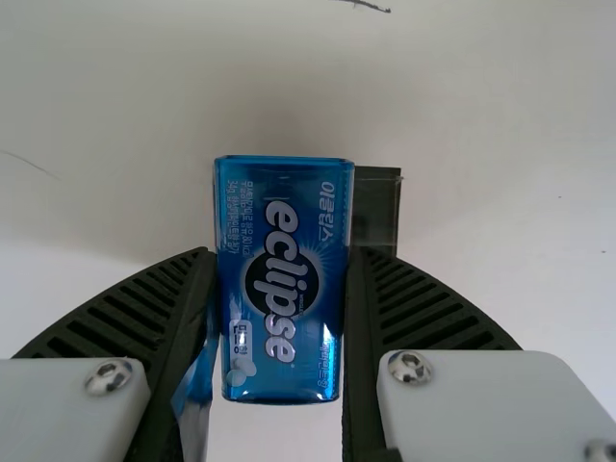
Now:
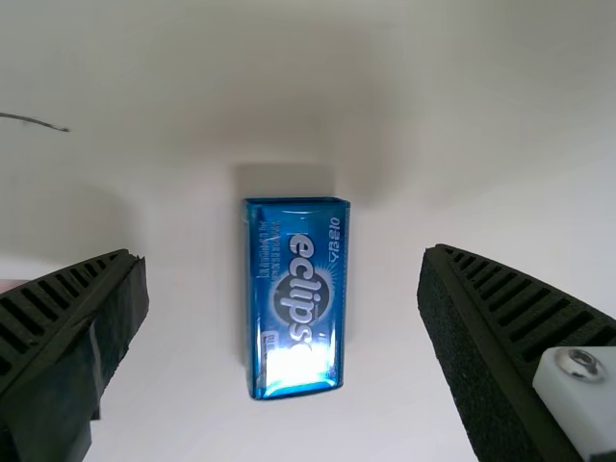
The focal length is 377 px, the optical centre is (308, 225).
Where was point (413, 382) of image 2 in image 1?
out of view
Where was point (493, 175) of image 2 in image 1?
out of view
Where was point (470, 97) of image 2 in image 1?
out of view
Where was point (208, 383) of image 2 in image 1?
[496, 274]
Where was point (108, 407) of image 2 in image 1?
hidden
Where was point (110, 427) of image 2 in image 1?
hidden
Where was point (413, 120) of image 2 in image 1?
out of view
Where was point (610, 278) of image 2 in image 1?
out of view
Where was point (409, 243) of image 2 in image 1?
out of view
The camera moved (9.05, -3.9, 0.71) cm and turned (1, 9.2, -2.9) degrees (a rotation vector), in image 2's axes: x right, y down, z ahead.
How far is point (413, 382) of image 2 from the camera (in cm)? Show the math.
Same point in image 1: out of view, so can't triangulate
Depth: about 17.9 cm
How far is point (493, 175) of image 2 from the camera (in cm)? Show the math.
Same point in image 1: out of view, so can't triangulate
Depth: about 16.5 cm
